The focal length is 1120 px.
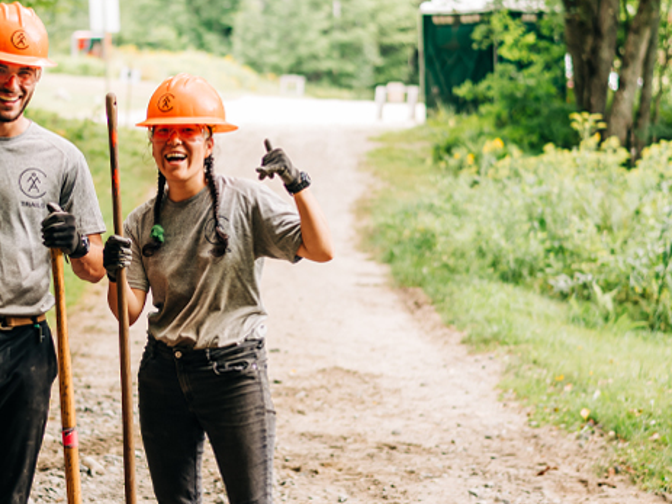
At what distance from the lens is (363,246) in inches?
605

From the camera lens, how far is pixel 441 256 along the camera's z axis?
1330 cm

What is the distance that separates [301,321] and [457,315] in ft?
4.88

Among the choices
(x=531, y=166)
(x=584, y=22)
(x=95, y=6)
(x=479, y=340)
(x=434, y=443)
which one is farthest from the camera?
(x=95, y=6)

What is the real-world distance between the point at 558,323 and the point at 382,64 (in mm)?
42505

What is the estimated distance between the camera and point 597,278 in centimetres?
1115

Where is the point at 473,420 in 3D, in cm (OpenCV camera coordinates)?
(93, 115, 772)

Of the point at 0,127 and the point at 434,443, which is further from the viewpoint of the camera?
the point at 434,443

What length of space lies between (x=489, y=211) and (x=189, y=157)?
10329 millimetres

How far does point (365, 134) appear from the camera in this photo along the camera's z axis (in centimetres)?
2643

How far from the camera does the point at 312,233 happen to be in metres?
3.82

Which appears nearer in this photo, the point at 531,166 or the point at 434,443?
the point at 434,443

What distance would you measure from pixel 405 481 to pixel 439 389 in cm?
211

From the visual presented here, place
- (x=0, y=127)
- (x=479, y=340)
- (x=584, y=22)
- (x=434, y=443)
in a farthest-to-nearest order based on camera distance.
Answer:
(x=584, y=22) > (x=479, y=340) > (x=434, y=443) > (x=0, y=127)

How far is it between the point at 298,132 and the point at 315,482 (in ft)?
65.9

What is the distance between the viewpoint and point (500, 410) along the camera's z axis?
7950mm

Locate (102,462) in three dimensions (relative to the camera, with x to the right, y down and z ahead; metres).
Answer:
(-1.38, 1.25, 6.55)

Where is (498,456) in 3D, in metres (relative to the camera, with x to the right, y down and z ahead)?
(0.99, 1.26, 6.97)

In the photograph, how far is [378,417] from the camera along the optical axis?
25.6ft

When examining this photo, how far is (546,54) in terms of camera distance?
847 inches

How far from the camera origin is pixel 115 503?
5922 mm

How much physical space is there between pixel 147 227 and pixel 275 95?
41.6 m

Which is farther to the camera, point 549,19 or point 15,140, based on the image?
point 549,19
